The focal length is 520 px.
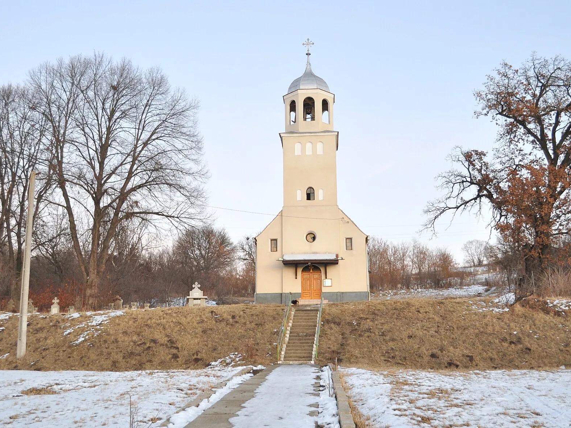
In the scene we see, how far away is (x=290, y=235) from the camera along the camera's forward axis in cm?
3062

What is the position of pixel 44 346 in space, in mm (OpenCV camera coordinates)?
(-9689, 5335, 21310)

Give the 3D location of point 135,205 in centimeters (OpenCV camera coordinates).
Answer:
(-835, -49, 2936)

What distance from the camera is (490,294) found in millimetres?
44837

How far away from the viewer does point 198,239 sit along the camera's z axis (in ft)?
217

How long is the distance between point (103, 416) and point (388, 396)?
5.27 metres

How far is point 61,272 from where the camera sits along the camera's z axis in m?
43.7

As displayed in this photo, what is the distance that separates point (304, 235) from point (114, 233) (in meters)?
10.6

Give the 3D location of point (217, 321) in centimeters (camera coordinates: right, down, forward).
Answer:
(-301, 478, 2333)

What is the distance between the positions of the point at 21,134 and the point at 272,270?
17100 millimetres

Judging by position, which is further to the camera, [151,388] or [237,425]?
[151,388]

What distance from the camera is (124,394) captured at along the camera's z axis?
11094 millimetres

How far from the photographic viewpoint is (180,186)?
29505 mm

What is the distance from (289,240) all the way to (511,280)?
45.8 feet

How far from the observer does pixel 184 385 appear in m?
12.2

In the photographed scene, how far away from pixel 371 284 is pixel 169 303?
2873 cm

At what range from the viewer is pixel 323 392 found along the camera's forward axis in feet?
36.5

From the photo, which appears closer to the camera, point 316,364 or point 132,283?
point 316,364

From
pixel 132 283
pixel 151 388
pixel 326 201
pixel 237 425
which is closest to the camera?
pixel 237 425

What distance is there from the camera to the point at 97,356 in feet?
66.6

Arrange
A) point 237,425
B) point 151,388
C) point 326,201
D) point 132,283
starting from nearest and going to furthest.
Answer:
point 237,425 → point 151,388 → point 326,201 → point 132,283

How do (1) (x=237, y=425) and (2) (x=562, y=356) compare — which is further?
(2) (x=562, y=356)

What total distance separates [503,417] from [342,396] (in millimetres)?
2835
